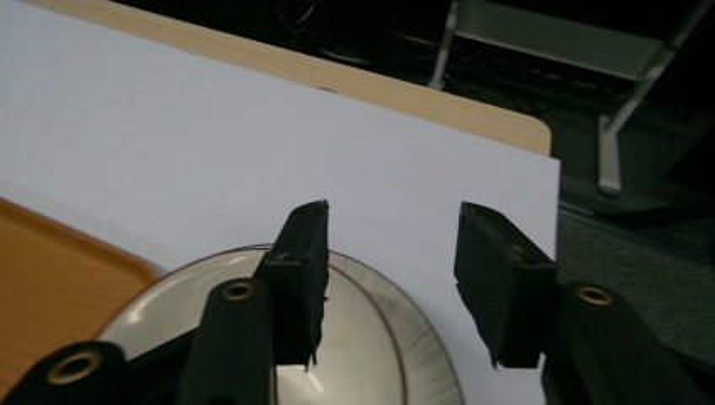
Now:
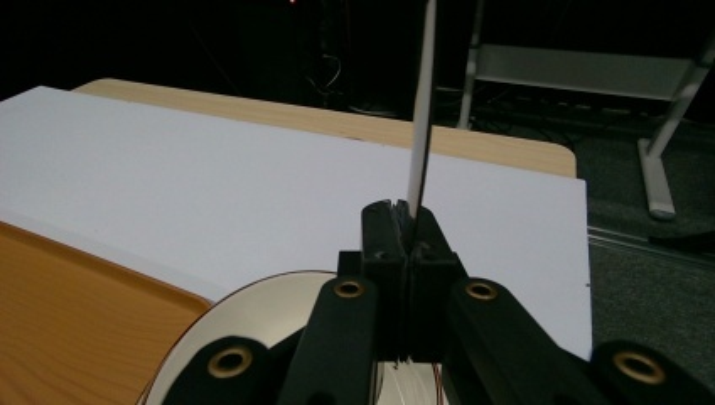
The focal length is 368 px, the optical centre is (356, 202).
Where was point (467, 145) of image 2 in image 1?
[445, 110]
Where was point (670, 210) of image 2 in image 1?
[616, 186]
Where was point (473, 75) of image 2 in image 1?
[452, 29]
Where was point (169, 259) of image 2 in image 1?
[106, 211]
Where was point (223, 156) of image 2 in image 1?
[175, 94]
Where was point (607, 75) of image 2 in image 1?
[583, 47]
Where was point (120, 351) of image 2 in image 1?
[42, 318]
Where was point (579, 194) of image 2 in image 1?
[552, 175]
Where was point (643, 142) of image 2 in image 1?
[603, 119]
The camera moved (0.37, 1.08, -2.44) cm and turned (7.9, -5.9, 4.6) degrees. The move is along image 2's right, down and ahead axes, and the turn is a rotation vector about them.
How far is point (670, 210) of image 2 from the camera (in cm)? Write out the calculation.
In image 1: (616, 186)
Lens distortion: small
Without the rotation = (616, 186) rotated by (-7.9, 5.9, -4.6) degrees = (677, 213)
Shift in x = 677 - 670 = 7 px, too small to triangulate
Depth ≈ 124.1 cm
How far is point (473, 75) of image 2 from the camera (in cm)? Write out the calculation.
In image 1: (452, 29)
Lens distortion: small
Without the rotation = (452, 29) rotated by (-7.9, 5.9, -4.6) degrees = (475, 75)
Shift in x = 475 - 473 = 2 px, too small to triangulate
Depth ≈ 154.0 cm
